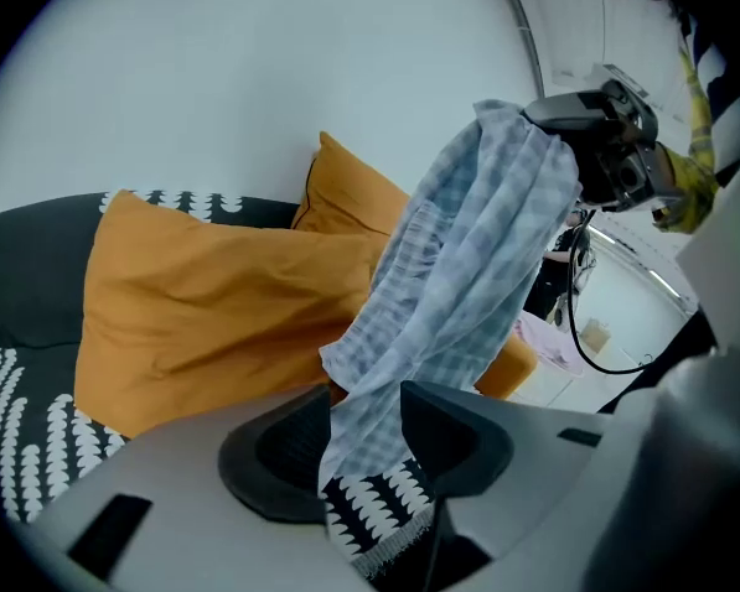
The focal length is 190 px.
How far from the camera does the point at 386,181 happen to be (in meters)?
0.49

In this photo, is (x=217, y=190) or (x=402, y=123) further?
(x=402, y=123)

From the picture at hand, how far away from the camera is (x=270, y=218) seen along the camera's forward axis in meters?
0.40

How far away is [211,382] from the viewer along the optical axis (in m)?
0.16

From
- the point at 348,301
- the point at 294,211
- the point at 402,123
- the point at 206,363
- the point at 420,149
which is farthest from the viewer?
the point at 420,149

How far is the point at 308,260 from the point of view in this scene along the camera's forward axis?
0.25 metres

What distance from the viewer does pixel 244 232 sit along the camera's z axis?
22.1 cm

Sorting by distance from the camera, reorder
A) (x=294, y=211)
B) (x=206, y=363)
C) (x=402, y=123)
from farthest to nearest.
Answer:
(x=402, y=123)
(x=294, y=211)
(x=206, y=363)

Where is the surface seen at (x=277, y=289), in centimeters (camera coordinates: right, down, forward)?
(-11.6, -0.8, 22.0)

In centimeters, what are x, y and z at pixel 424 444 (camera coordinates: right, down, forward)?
(2.6, 7.1, 7.4)

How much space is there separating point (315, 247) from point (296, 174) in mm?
318

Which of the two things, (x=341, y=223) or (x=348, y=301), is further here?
(x=341, y=223)

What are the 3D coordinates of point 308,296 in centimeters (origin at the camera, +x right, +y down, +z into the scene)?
(-8.0, 0.1, 23.6)

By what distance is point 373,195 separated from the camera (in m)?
0.45

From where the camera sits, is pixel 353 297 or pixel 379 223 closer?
pixel 353 297

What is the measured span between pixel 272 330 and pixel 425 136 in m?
0.87

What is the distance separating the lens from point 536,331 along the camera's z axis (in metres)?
0.72

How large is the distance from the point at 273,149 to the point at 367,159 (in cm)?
29.6

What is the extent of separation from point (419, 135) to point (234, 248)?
0.78 meters

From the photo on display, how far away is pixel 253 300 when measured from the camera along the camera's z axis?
20.6 cm

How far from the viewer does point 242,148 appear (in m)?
0.31

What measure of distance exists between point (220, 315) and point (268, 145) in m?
0.42

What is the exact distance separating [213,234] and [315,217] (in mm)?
237
